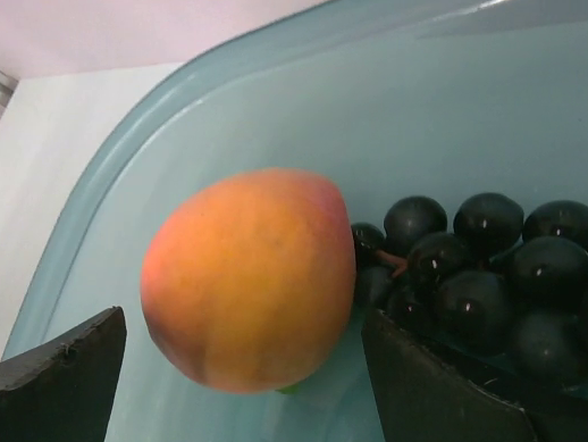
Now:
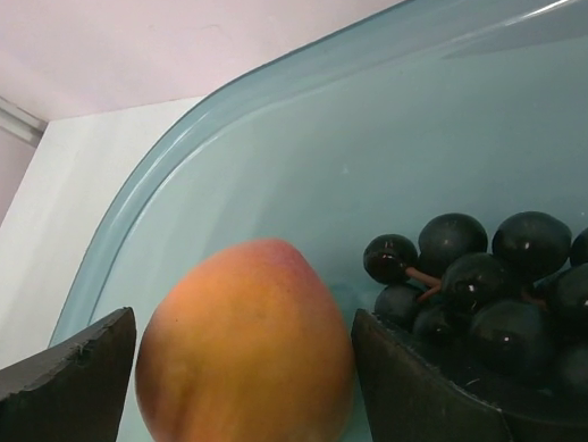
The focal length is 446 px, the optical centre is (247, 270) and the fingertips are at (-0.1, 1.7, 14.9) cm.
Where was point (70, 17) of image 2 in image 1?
out of view
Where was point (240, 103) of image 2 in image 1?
[229, 71]
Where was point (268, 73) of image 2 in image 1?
[258, 38]
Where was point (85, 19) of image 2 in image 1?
out of view
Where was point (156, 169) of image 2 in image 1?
[138, 129]
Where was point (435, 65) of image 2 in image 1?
[410, 47]
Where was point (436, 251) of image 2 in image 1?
[401, 232]
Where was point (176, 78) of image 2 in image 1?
[160, 42]
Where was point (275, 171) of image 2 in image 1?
[256, 141]
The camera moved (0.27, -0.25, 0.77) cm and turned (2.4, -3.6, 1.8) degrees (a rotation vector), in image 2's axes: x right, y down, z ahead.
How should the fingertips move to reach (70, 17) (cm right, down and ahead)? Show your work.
Match in image 1: out of view, so can't triangulate
Depth by eye ~ 27.8 cm
Right of the camera ~ -11.1 cm
Down from the camera ~ -16.0 cm
From the fingertips = (right, down, depth) - fingertips = (-11.1, -16.0, 27.8) - (-0.1, 1.7, 14.9) = (-11.0, -17.7, 12.9) cm
Would closing now pinch that exact spot? no
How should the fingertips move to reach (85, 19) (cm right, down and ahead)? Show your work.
Match in image 1: out of view, so can't triangulate
Depth by eye ~ 27.4 cm
Right of the camera ~ -10.1 cm
Down from the camera ~ -15.6 cm
From the fingertips = (right, down, depth) - fingertips = (-10.1, -15.6, 27.4) - (-0.1, 1.7, 14.9) = (-10.0, -17.3, 12.5) cm
Would closing now pinch that exact spot? no
